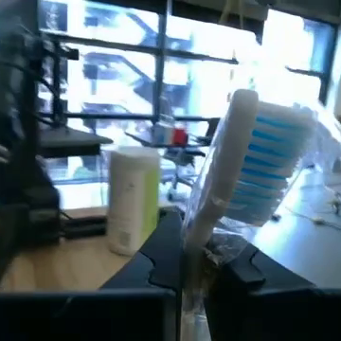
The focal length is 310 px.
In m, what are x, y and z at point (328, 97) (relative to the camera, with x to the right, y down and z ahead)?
(2.442, -1.122, 4.788)

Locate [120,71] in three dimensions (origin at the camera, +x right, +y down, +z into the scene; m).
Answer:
(-0.604, -1.198, 3.699)

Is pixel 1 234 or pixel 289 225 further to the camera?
pixel 289 225

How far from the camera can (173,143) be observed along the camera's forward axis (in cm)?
248.3

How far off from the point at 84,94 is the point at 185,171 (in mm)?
1513

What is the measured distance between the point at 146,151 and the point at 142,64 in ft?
11.255

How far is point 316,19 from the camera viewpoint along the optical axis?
4.527 meters

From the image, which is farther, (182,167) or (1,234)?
(182,167)

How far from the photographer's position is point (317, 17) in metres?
4.507

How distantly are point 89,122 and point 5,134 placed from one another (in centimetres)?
338.4

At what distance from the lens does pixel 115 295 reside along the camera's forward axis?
3.5 cm

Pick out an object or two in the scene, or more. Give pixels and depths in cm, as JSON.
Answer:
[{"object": "wrapped toothbrush", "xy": [251, 162], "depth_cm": 7.1}]

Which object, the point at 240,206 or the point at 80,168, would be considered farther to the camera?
the point at 80,168

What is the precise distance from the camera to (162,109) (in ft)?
13.061

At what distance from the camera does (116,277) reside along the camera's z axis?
6.3 cm

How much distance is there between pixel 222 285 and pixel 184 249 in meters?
0.015

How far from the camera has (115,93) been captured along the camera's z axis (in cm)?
371.4

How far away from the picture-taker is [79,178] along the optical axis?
334.7 cm
